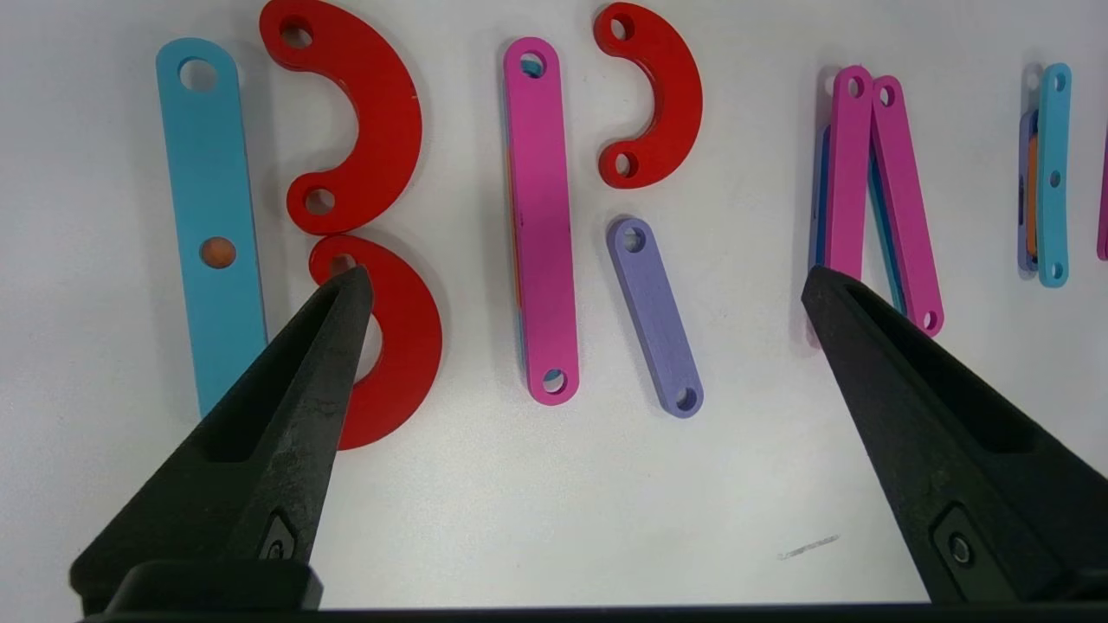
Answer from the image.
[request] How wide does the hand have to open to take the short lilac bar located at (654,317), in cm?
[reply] Approximately 1.9 cm.
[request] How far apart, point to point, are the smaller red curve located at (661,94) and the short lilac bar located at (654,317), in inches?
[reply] Approximately 3.4 in.
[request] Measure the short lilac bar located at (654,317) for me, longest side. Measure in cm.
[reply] Approximately 8.8 cm.
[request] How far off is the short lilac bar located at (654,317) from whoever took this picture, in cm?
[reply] Approximately 22.4 cm.
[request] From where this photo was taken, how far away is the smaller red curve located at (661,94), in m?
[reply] Approximately 0.217 m.
